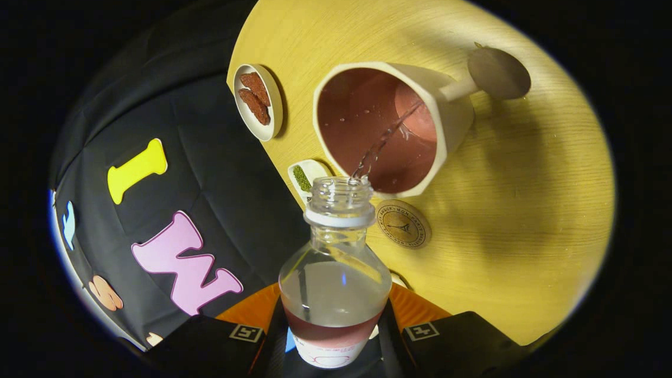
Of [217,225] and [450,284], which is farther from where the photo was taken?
[217,225]

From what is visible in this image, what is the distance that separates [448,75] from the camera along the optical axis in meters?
0.108

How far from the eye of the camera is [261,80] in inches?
11.02

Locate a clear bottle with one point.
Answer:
(335, 278)

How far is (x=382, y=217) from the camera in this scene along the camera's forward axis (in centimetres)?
28.8

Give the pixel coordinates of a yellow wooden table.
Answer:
(532,207)

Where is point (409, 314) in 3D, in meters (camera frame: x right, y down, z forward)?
(0.039, 0.075, 0.075)

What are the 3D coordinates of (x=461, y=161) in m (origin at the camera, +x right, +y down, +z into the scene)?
(0.117, -0.032, 0.152)

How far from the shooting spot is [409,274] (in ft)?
1.072

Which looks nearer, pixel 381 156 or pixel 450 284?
pixel 381 156

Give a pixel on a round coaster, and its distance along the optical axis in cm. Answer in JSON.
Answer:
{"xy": [405, 225], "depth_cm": 25.5}

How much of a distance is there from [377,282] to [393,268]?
1.044ft

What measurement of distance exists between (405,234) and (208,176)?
593 mm

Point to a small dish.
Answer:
[268, 103]

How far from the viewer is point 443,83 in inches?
3.01

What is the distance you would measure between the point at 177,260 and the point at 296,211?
0.459 meters

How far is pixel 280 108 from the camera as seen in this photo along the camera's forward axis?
30.1 centimetres

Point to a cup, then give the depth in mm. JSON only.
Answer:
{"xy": [446, 109], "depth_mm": 66}

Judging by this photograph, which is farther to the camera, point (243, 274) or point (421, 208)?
point (243, 274)

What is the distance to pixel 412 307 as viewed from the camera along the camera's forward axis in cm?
8.3

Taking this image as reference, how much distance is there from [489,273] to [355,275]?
0.237 metres

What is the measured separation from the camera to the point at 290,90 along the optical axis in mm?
267
